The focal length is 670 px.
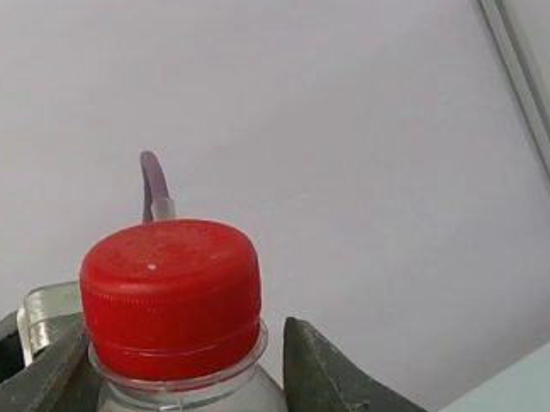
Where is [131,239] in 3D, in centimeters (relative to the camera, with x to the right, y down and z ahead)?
(-2.7, 0.6, 12.4)

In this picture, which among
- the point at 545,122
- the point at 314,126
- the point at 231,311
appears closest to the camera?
the point at 231,311

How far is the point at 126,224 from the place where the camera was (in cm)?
79.0

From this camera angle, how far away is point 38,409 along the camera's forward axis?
0.088 metres

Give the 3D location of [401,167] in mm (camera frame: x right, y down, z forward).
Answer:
(160, -49, 886)

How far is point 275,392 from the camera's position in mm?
127

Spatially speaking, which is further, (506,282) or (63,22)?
(506,282)

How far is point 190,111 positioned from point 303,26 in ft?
0.560

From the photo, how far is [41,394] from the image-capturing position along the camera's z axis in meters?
0.094

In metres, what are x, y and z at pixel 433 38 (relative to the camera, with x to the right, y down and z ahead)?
(0.196, -0.209, 0.877)

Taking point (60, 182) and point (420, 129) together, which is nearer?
point (60, 182)

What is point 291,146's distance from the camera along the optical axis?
842 millimetres

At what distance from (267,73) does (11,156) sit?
1.050 ft

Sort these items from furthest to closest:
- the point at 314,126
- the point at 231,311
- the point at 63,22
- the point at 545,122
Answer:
1. the point at 545,122
2. the point at 314,126
3. the point at 63,22
4. the point at 231,311

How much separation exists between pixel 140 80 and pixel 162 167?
104 mm

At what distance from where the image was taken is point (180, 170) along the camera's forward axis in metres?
0.805

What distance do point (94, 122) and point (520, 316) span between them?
2.093 feet

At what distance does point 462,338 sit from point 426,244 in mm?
146

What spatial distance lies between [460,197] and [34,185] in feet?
1.799

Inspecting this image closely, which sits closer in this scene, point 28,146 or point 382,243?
point 28,146

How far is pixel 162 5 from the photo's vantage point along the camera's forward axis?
77.6 centimetres

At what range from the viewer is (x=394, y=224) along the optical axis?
0.892 metres

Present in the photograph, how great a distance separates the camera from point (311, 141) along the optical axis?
0.849 meters
